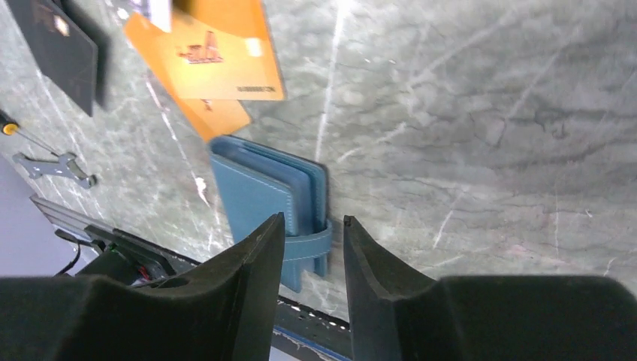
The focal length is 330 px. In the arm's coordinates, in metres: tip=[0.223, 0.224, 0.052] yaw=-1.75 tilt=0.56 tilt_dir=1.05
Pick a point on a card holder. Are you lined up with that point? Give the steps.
Card holder: at (270, 183)
Spot straight below the gripper: (352, 172)
Gap right in the image ≈ -0.036 m
Gap up in the image ≈ -0.005 m
Image right, in the arm's axes = (cos(yaw), sin(yaw)) = (cos(-1.75), sin(-1.75)) = (-0.178, -0.984)
Image up, in the arm's axes = (-sin(yaw), cos(yaw)) = (0.984, -0.178)
Move = gap right × image right + gap up × image up = -0.036 × (-0.178, -0.984) + (-0.005) × (0.984, -0.178) = (0.001, 0.036) m
Target = tip + move = (0.223, 0.224) + (0.001, 0.036) = (0.224, 0.260) m
Distance to move = √(0.001² + 0.036²) = 0.036 m
Lined up (within 0.02 m)? 0.036 ≥ 0.02, so no
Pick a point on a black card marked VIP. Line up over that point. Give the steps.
Black card marked VIP: at (62, 48)
Spot straight below the gripper: (352, 172)
Gap right in the image ≈ -0.219 m
Gap up in the image ≈ 0.036 m
Image right, in the arm's axes = (cos(yaw), sin(yaw)) = (cos(-1.75), sin(-1.75)) = (-0.178, -0.984)
Image up, in the arm's axes = (-sin(yaw), cos(yaw)) = (0.984, -0.178)
Move = gap right × image right + gap up × image up = -0.219 × (-0.178, -0.984) + 0.036 × (0.984, -0.178) = (0.074, 0.209) m
Target = tip + move = (0.223, 0.224) + (0.074, 0.209) = (0.297, 0.433) m
Distance to move = √(0.074² + 0.209²) = 0.222 m
Lined up to begin with (within 0.02 m)? 0.222 ≥ 0.02, so no
